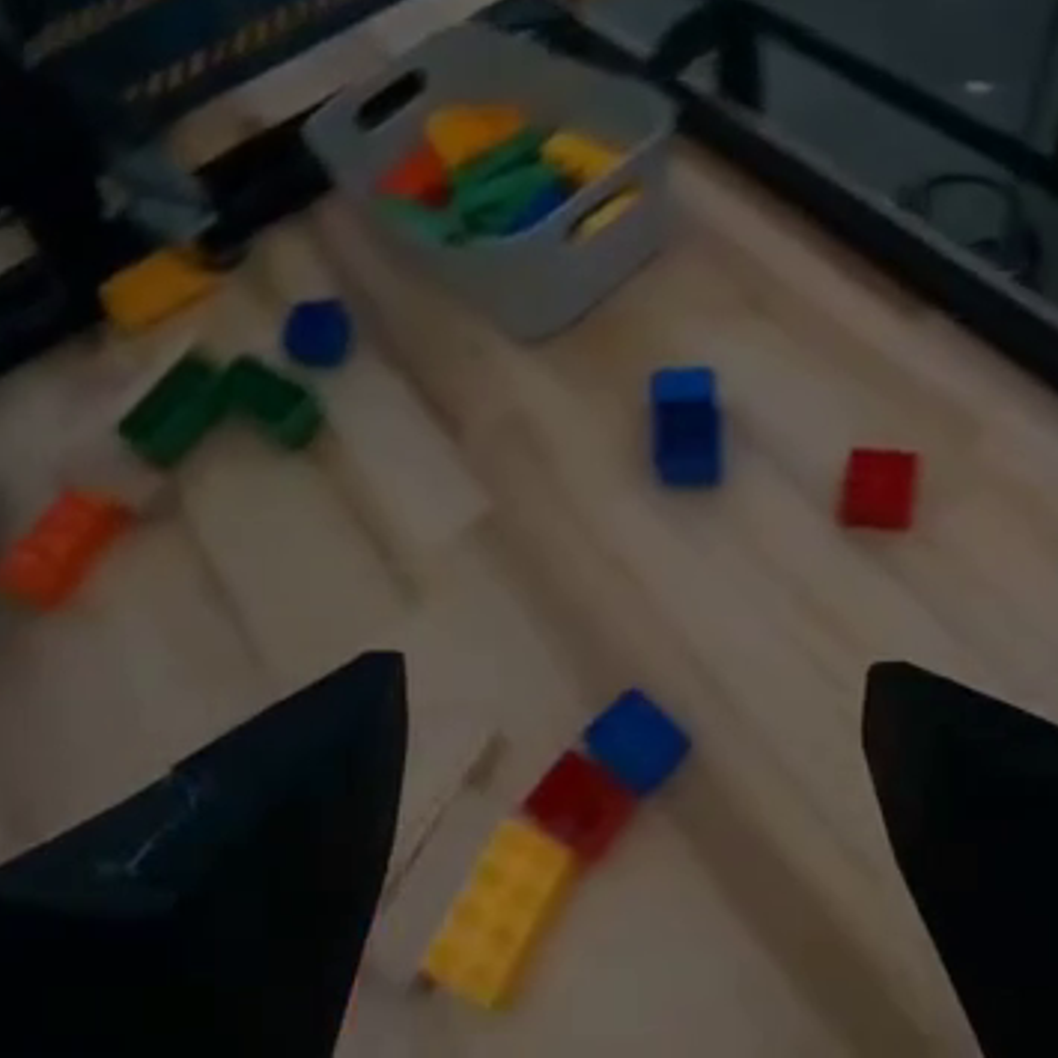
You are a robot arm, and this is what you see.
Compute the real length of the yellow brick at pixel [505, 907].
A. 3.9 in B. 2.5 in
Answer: B.
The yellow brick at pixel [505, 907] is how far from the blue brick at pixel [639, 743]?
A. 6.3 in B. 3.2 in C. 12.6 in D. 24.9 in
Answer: B.
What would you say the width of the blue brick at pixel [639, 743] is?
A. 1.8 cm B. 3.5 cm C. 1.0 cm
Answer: B.
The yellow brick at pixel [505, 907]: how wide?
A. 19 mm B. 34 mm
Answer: B.
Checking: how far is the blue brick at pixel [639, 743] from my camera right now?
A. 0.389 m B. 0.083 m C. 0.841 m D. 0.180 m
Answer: A.
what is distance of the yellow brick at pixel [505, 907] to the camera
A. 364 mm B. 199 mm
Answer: A.
